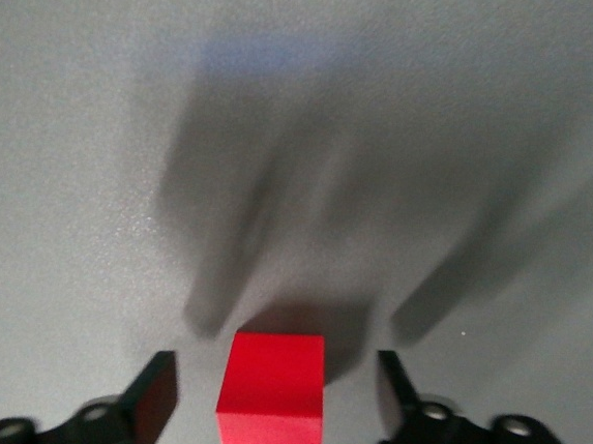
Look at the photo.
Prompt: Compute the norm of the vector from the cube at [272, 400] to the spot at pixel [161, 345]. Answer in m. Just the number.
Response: 0.056

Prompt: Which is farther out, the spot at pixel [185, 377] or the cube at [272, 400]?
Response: spot at pixel [185, 377]

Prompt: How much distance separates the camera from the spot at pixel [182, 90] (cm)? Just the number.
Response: 11.4

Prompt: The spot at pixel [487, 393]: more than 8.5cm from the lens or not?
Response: yes

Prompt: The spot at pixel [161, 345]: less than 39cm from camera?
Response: yes

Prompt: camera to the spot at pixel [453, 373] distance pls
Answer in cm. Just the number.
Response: 16.1

